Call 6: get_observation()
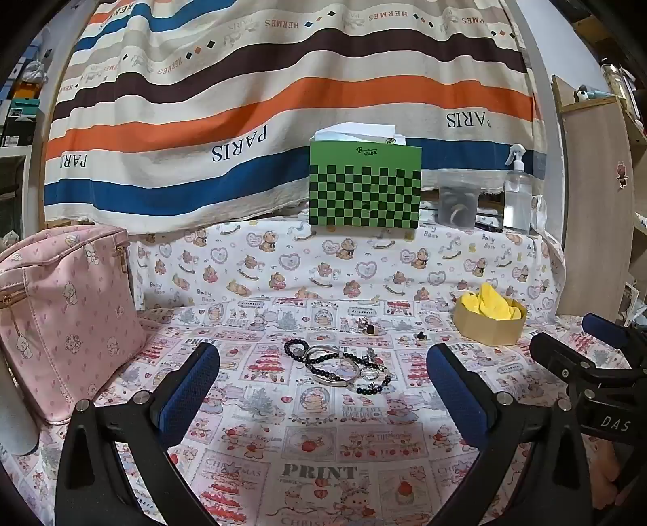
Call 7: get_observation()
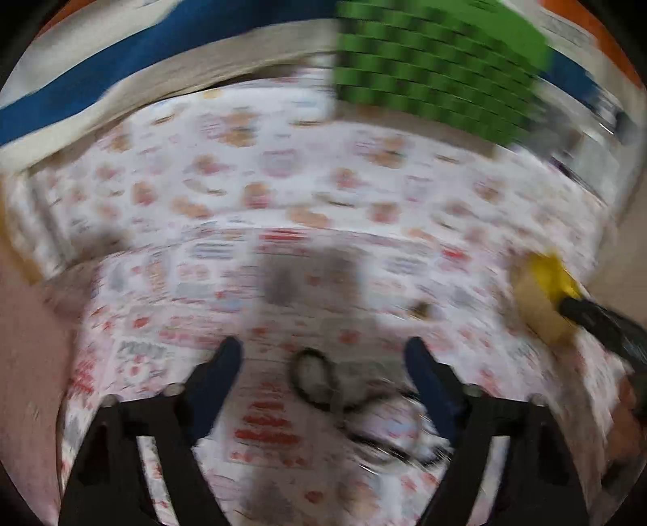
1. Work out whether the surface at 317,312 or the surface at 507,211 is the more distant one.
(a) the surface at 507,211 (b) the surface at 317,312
(a)
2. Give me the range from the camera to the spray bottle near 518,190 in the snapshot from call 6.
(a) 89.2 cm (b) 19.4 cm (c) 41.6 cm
(c)
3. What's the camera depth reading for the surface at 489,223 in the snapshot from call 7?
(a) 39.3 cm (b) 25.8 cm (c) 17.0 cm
(b)
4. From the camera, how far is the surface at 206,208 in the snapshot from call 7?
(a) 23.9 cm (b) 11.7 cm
(a)
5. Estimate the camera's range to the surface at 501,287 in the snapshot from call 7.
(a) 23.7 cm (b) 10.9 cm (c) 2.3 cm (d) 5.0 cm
(a)
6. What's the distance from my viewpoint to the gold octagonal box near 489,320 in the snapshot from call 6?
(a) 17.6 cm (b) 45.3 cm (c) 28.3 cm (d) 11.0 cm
(c)
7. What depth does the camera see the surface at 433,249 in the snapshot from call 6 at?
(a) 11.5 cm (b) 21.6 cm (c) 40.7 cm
(c)
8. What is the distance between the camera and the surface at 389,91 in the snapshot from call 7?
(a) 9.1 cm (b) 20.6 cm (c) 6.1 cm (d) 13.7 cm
(d)
